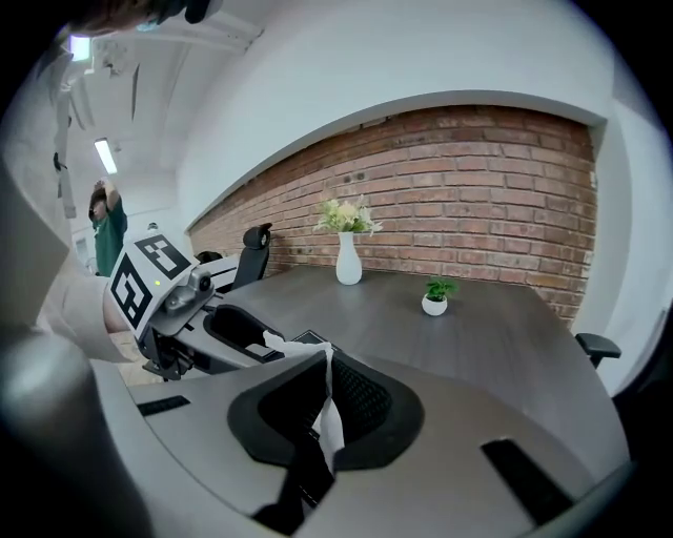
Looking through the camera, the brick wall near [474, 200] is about 437 mm away.
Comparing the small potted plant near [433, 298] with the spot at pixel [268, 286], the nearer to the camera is the small potted plant near [433, 298].
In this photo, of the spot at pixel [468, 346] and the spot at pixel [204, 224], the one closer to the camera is the spot at pixel [468, 346].
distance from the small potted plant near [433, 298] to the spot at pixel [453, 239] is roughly 334 mm
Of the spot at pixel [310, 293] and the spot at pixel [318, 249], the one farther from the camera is the spot at pixel [318, 249].
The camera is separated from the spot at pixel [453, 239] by 524 mm.
